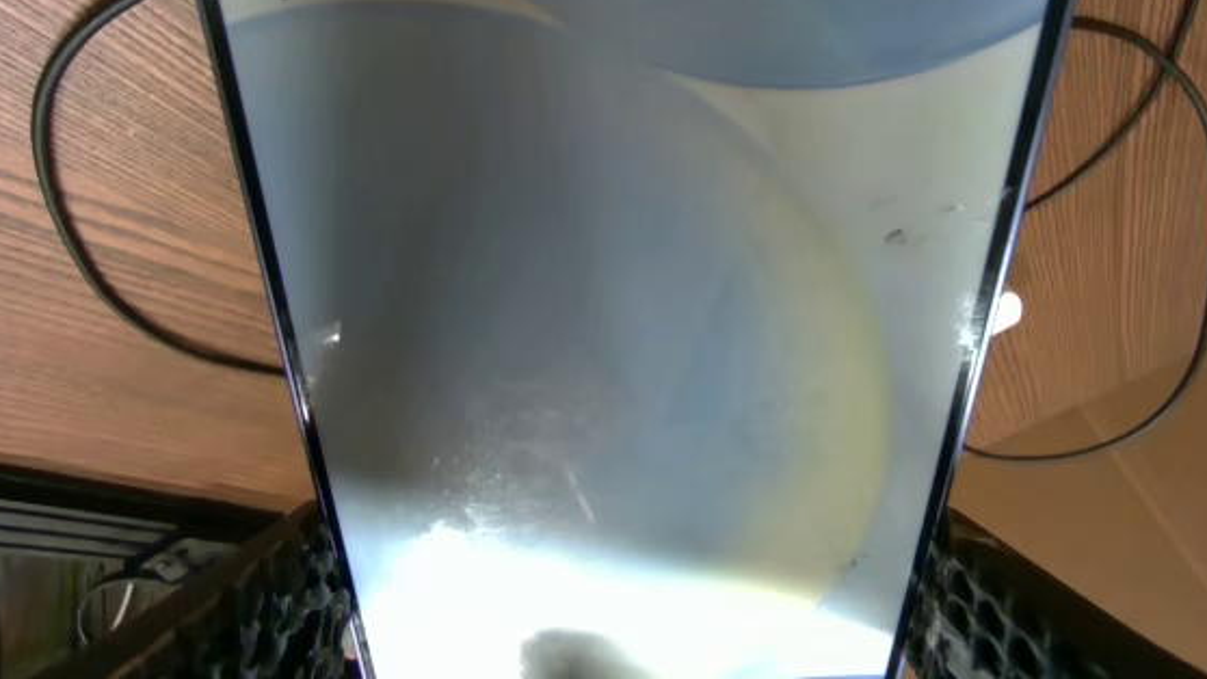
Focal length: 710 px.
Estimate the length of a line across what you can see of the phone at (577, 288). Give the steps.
Real size ≈ 7.7 cm
Endpoints: (269, 288), (1000, 288)
Size in pixels = 1000 - 269 = 731 px
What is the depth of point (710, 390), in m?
0.077
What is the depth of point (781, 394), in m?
0.077
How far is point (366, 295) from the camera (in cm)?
7.5
